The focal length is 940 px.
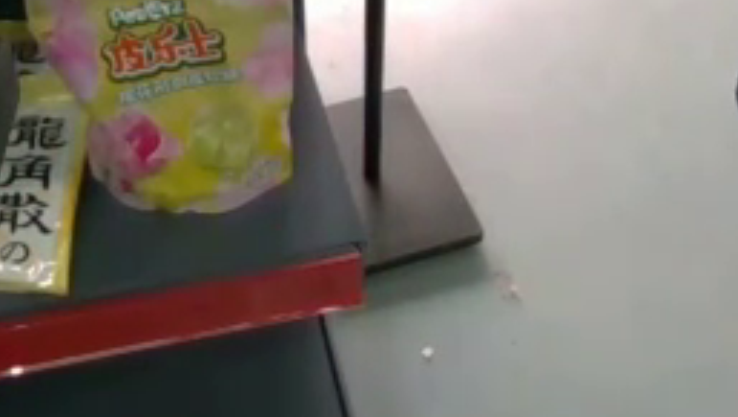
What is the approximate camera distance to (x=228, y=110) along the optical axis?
626mm

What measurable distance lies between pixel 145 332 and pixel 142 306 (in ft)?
0.067

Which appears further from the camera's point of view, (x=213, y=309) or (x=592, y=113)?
(x=592, y=113)

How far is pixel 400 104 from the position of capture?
1393 millimetres

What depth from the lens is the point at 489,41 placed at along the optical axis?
1.564 meters

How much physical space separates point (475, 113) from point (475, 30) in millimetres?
183

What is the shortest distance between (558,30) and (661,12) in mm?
192

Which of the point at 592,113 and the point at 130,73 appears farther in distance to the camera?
the point at 592,113

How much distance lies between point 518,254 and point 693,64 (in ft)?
1.649

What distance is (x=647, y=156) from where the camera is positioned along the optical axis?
144.5cm

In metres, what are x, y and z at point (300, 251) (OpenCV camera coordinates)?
(-0.048, 0.030, 0.668)

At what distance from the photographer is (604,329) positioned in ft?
4.151

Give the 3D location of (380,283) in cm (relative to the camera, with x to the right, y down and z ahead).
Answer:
(1.4, 9.8, 127.9)

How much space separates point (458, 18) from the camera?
159.1 cm

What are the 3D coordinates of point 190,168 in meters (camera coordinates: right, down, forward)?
(-0.123, -0.027, 0.649)

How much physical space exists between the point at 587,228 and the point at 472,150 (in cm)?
19.9

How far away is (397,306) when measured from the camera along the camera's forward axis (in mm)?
1261

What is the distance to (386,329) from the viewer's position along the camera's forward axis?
124.0 cm

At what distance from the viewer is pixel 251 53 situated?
0.598 m

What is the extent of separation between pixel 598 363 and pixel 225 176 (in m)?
0.727
